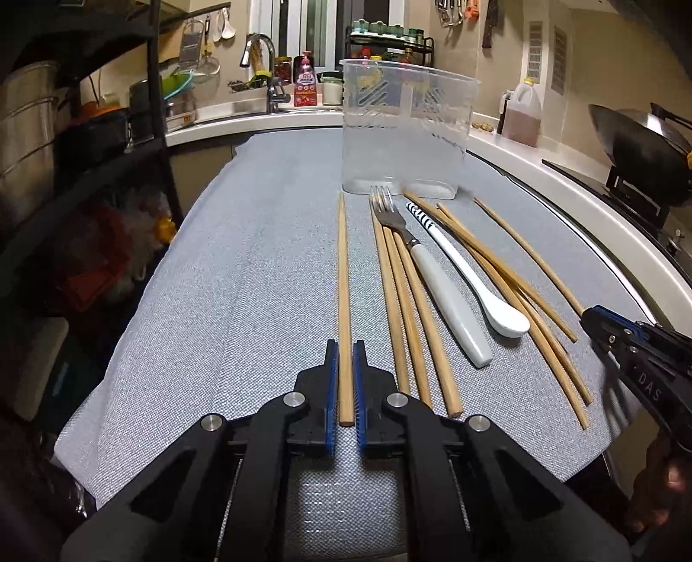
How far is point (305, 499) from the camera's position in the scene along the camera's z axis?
0.240ft

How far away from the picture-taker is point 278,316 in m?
0.146

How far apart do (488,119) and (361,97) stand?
83.1 cm

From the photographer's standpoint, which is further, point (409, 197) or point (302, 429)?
point (409, 197)

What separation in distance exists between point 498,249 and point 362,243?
4.96 inches

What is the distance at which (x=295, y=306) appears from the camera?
0.153 metres

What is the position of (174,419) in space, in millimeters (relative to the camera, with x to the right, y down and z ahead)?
(-79, 64, 91)

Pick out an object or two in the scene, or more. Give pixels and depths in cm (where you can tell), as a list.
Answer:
- grey mat (242, 277): 17.1 cm
- white spoon (472, 279): 16.9 cm
- clear plastic container (407, 130)
- wok (636, 151)
- fork (405, 236): 20.4 cm

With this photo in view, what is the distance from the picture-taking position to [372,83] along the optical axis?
0.210 m

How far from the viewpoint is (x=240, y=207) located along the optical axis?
0.845 feet

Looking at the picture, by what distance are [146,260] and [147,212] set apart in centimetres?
15.6

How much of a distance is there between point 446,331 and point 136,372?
17.8 centimetres

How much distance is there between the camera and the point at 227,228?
0.732 feet

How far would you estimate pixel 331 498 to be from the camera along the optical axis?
7.5 centimetres

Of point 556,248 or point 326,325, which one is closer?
point 326,325

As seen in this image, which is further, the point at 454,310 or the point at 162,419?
the point at 454,310

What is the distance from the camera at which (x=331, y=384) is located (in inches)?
3.40

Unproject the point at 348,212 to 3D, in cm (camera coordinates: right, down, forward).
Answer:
(0.2, -6.7, 25.2)
